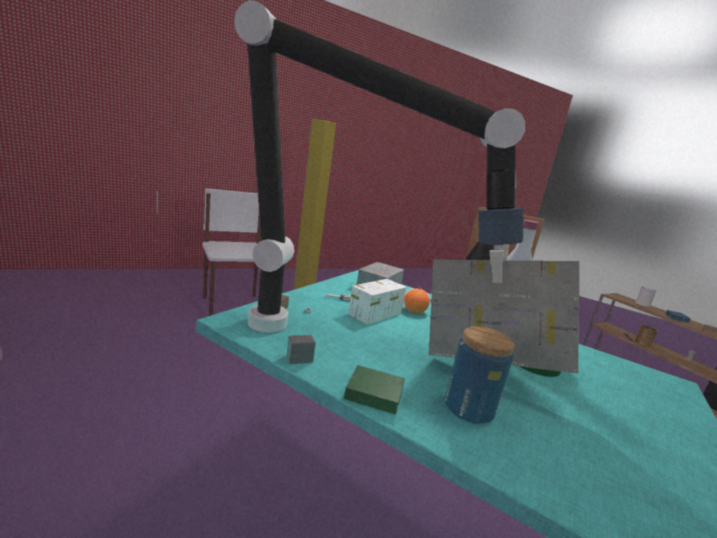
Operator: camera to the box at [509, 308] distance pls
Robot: 0.673 m.
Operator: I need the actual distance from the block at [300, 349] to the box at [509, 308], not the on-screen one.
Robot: About 0.391 m.
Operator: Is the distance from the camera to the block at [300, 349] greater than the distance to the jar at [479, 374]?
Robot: yes
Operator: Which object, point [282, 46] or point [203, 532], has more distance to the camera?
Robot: Point [203, 532] is the more distant one.
